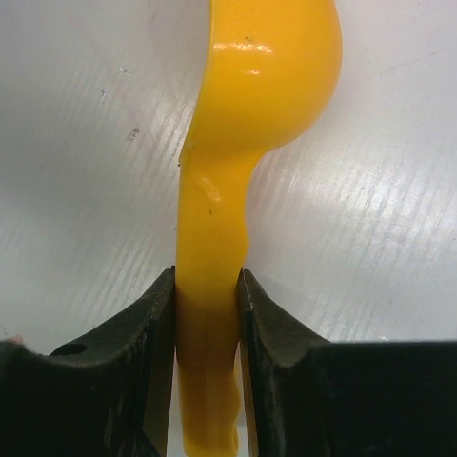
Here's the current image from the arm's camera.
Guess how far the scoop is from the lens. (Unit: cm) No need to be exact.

10

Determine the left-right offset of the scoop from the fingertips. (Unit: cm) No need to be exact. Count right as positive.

2

